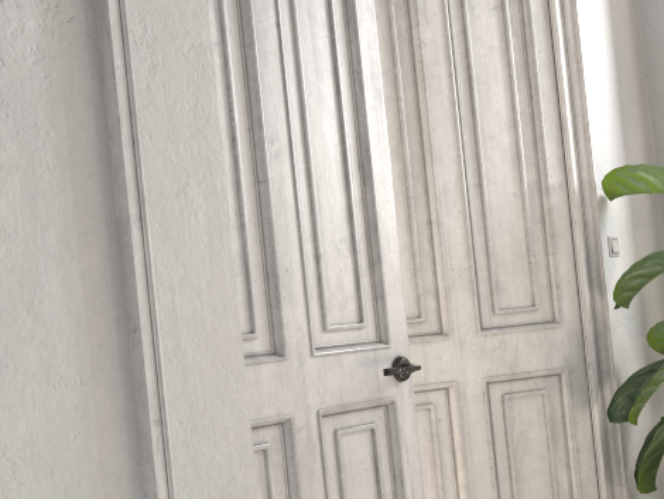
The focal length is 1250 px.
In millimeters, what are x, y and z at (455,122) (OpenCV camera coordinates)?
(444, -459, 4684)

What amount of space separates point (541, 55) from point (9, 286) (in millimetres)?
2682

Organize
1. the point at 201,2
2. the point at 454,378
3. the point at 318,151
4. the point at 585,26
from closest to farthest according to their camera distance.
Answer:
1. the point at 201,2
2. the point at 318,151
3. the point at 454,378
4. the point at 585,26

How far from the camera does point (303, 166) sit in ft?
12.3

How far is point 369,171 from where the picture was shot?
3.97 m

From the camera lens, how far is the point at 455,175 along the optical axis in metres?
4.66

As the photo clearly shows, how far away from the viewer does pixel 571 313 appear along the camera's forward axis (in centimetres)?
483

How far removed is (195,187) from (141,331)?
1.55 ft

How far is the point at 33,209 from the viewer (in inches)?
115

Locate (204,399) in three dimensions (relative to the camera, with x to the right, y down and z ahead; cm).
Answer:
(-33, 39, 326)

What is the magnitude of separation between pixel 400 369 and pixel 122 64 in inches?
50.8

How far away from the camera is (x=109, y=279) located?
10.1 ft

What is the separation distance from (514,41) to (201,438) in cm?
230

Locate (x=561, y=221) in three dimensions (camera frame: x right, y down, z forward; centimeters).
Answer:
(86, -10, 485)

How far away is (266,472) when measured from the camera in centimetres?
347

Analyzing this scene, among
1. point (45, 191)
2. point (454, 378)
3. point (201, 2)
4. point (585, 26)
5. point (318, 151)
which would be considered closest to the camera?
point (45, 191)

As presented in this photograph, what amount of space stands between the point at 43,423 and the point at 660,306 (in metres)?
3.21

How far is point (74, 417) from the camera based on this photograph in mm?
2926

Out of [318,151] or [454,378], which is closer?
[318,151]

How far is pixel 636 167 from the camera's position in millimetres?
4878

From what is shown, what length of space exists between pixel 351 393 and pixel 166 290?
2.65ft

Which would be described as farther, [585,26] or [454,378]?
[585,26]

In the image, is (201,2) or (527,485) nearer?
(201,2)
